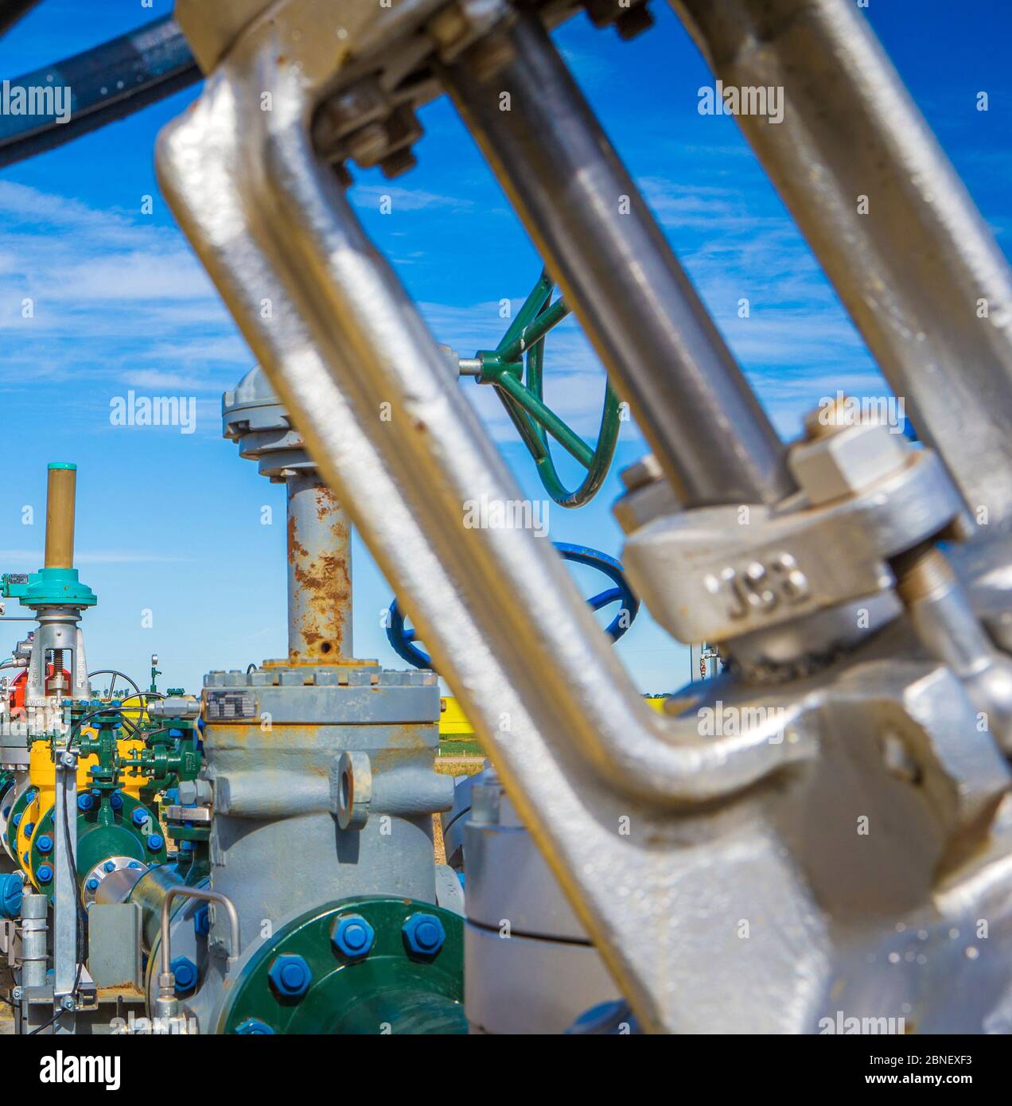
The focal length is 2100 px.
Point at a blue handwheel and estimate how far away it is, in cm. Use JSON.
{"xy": [596, 604], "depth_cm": 425.1}
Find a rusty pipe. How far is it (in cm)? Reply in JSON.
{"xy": [317, 574], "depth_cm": 446.9}
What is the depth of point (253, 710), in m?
4.356
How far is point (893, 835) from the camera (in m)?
2.317
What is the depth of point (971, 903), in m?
2.300
